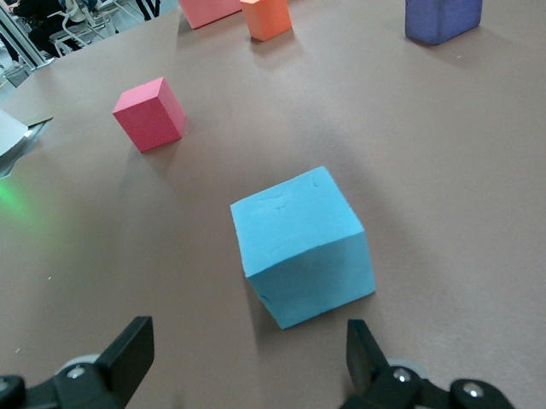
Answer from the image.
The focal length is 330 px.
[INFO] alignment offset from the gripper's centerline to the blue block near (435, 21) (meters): right 0.193 / up 0.242
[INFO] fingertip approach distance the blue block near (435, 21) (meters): 0.232
